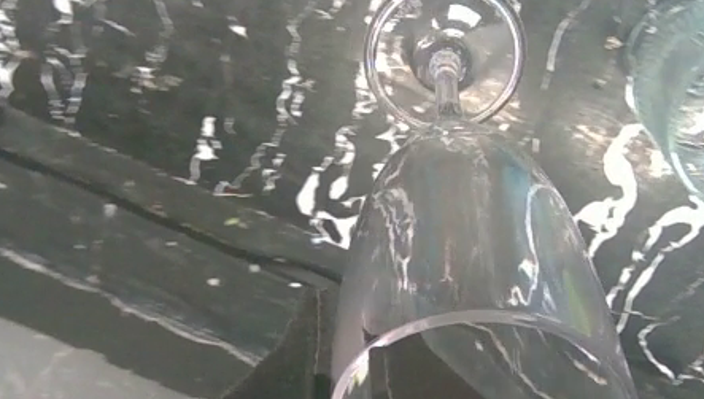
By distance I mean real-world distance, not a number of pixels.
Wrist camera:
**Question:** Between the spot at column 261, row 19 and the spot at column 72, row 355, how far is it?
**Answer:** 0.277 m.

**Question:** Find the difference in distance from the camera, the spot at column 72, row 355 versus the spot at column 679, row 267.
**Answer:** 0.108 m.

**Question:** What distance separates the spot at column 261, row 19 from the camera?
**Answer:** 0.360 m.

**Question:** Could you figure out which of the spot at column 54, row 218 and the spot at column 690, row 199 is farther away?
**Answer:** The spot at column 54, row 218.

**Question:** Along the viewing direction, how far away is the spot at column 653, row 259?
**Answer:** 0.372 m.

